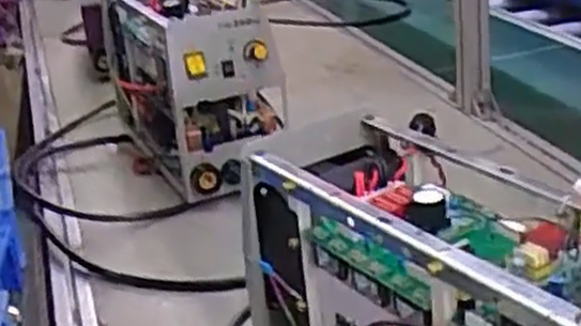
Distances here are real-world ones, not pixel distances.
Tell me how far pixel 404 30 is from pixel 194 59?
2.888 ft

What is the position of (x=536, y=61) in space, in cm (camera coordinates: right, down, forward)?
(48.2, -19.9, 163.1)

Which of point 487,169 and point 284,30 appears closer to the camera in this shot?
point 487,169

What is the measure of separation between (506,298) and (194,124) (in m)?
0.750

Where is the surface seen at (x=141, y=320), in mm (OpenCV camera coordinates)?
(-153, 163, 911)

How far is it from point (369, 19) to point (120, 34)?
80.0 cm

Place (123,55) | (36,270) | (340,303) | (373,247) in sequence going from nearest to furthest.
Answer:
(373,247)
(340,303)
(36,270)
(123,55)

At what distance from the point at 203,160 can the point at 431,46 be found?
81.6 cm

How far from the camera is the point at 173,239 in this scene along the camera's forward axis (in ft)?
3.433

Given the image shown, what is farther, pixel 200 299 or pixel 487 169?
pixel 200 299

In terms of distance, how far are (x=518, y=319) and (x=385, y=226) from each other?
0.114 m

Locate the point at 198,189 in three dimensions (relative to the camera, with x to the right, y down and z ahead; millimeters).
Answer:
(-118, 34, 1125)

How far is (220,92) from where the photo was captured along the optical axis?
3.646 ft

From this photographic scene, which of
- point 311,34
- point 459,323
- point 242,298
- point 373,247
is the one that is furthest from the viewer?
point 311,34

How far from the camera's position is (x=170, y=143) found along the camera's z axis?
4.048ft

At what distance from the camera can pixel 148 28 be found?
1194 mm

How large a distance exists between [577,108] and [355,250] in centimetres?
80.3

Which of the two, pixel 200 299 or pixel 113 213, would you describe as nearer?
pixel 200 299

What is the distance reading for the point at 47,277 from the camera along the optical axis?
1002mm

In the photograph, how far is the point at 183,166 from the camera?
113.3cm

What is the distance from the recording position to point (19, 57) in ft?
6.593

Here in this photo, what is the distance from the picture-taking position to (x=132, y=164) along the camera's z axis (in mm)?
1298

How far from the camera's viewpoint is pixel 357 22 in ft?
6.510
